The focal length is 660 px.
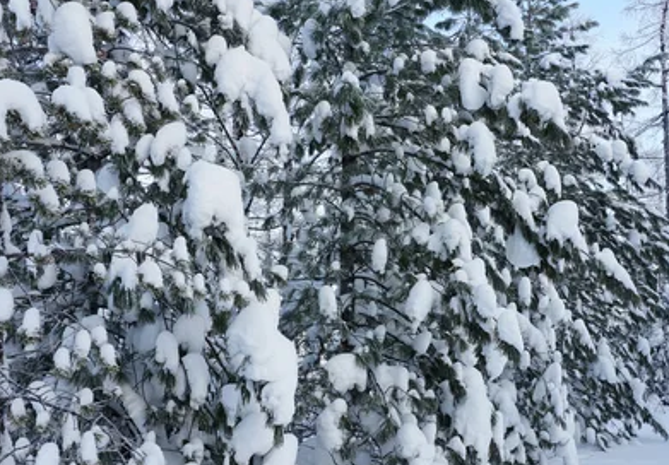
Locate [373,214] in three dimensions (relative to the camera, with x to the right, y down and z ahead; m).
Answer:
(0.37, -0.17, 6.24)

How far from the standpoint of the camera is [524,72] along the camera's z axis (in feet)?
28.8

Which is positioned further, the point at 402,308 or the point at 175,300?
the point at 402,308

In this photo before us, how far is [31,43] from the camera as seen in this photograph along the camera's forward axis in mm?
4320

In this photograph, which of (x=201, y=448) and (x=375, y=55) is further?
(x=375, y=55)

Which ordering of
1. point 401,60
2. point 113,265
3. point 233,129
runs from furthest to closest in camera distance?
point 401,60, point 233,129, point 113,265

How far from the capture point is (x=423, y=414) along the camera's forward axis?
5558mm

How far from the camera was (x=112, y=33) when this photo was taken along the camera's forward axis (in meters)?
4.11

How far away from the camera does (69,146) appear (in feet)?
14.1

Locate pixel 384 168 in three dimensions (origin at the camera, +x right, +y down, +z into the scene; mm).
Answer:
(483, -616, 6405)

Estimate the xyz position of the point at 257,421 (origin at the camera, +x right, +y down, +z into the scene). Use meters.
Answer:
(-0.49, 1.22, 4.27)

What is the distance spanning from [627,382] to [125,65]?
8607 millimetres

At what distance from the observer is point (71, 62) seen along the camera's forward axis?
154 inches

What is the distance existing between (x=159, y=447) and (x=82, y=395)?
0.88 meters

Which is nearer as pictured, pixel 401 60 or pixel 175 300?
pixel 175 300

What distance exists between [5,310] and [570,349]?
266 inches

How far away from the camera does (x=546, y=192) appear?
609cm

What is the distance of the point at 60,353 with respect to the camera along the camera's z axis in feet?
11.8

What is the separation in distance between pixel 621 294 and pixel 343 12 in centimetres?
381

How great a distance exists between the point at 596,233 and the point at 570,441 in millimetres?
2532

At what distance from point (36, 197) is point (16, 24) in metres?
0.98

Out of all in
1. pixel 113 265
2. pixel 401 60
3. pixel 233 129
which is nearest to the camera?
pixel 113 265

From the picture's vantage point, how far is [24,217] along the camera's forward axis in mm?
4665
